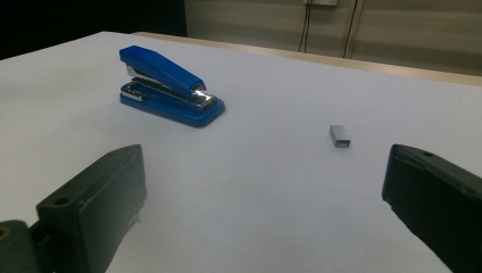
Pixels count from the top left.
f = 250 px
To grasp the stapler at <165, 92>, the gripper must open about 0.057 m.
